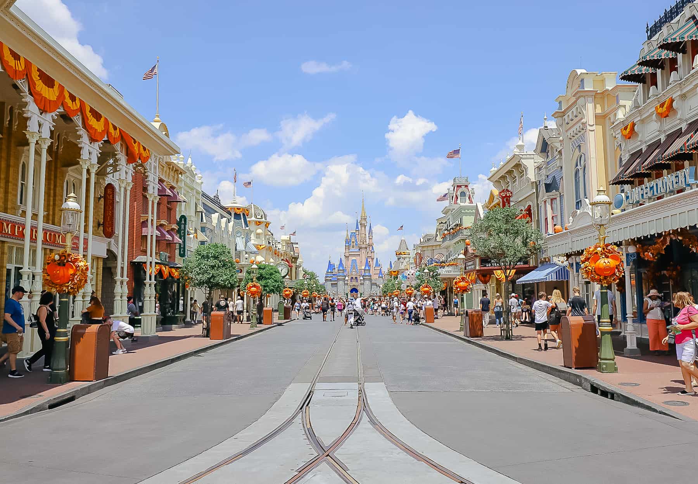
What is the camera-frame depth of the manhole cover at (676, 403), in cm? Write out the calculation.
Edges: (663, 403), (689, 403)
True span parallel to the image plane ≈ 38.0 cm
Span in the image = 689 - 663 = 26 px
Focal length ≈ 580 px
Depth = focal length · true span / span in the image = 580 · 38.0 / 26 = 847.7 cm
